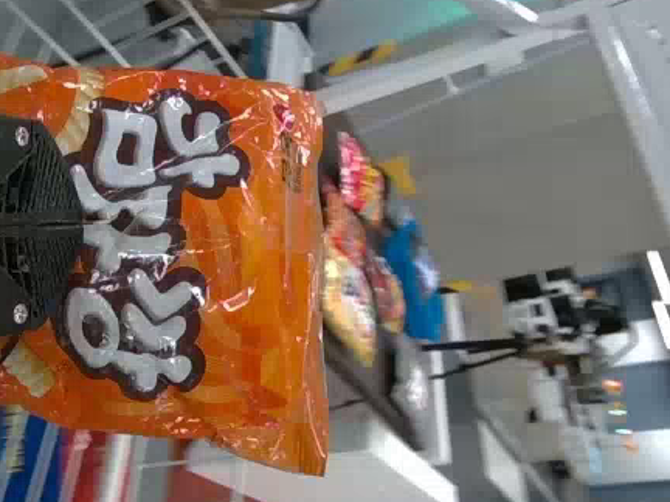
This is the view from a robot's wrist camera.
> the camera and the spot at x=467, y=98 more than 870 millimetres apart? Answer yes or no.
yes
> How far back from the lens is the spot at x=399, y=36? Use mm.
The depth is 2289 millimetres.
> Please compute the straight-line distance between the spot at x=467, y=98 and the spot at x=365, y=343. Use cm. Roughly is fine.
My estimate is 97 centimetres.
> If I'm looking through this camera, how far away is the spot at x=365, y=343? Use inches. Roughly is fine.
Around 50 inches.
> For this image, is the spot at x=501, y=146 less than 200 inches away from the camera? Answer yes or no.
yes
